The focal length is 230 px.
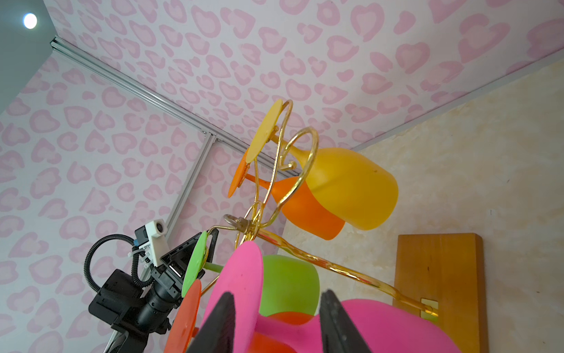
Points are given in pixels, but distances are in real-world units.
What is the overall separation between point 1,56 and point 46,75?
1756 mm

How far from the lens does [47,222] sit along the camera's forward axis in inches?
25.26

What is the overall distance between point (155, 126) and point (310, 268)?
2.514 feet

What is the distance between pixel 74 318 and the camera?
0.627 meters

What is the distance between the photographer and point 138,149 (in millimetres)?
783

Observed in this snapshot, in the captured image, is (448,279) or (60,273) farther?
(60,273)

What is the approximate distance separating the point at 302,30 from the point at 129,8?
0.442m

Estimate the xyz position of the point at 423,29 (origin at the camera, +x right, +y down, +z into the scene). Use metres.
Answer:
(0.243, -0.238, 0.401)

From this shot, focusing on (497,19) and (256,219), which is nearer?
(256,219)

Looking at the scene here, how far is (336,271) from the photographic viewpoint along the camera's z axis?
0.283 metres

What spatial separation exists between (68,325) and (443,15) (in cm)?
108.9

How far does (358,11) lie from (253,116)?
434 mm

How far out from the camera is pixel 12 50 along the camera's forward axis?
1699mm

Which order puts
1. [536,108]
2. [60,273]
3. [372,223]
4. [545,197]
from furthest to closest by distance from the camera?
[60,273] → [536,108] → [545,197] → [372,223]

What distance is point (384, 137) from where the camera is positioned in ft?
2.056

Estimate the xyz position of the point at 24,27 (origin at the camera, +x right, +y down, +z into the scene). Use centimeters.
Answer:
(-201.4, -108.6, 170.2)

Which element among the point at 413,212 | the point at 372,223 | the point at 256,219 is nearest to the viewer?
the point at 256,219

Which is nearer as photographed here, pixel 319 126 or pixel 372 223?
pixel 372 223

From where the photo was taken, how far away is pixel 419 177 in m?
0.469

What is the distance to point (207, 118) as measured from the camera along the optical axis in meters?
0.868

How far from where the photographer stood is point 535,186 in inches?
12.29

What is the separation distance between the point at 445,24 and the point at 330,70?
21.3 centimetres

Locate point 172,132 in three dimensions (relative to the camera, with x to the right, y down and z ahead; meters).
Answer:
(-0.412, -0.155, 0.844)
